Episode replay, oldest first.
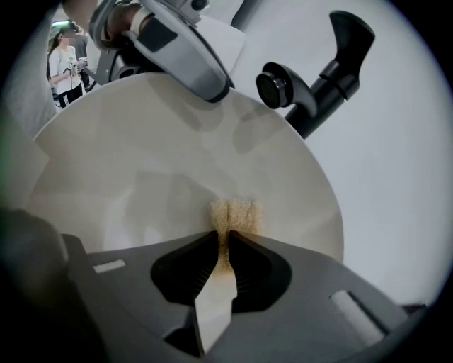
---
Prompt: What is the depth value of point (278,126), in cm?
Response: 8.8 cm

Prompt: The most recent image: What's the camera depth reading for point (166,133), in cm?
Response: 9.1 cm

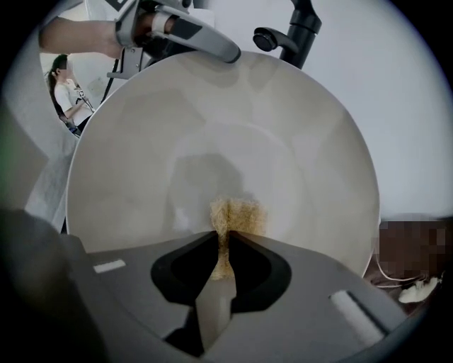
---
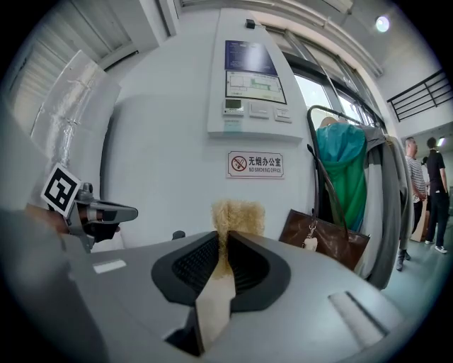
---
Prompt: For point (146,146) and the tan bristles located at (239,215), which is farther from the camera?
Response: point (146,146)

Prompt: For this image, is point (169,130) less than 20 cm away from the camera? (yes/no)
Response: no

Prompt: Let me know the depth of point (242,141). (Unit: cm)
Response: 44.7 cm

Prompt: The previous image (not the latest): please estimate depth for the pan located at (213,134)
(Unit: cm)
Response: 12.8 cm

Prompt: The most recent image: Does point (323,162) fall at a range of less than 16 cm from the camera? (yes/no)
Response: no

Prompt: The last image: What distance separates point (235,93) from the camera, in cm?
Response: 41.0 cm

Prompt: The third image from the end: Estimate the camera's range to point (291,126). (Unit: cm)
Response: 8.3 cm

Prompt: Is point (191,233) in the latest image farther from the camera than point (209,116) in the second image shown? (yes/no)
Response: yes

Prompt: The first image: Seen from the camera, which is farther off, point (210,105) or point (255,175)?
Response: point (255,175)

